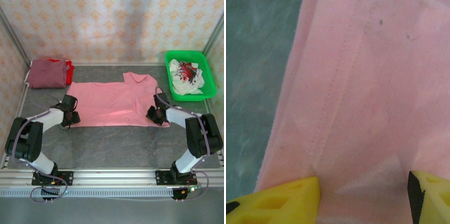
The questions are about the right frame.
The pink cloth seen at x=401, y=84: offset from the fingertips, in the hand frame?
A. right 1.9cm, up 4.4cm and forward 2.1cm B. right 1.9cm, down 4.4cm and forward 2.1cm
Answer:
A. right 1.9cm, up 4.4cm and forward 2.1cm
